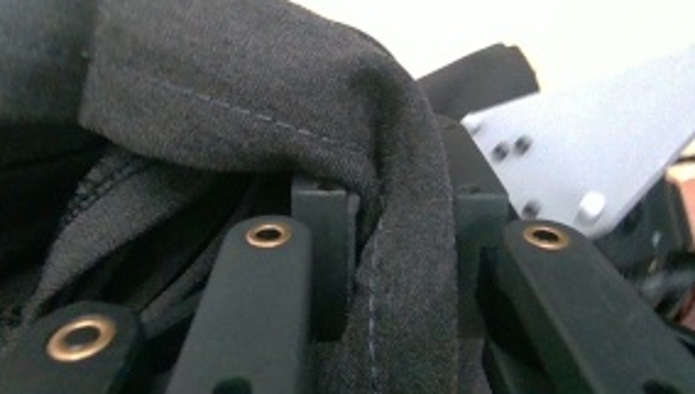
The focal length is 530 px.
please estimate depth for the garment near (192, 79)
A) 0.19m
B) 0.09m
B
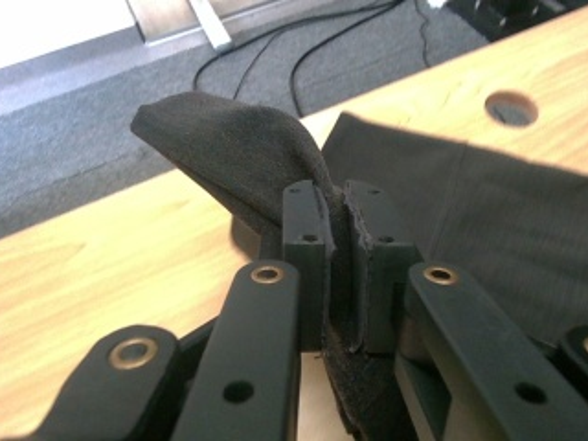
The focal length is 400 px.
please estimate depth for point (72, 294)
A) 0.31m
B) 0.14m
A
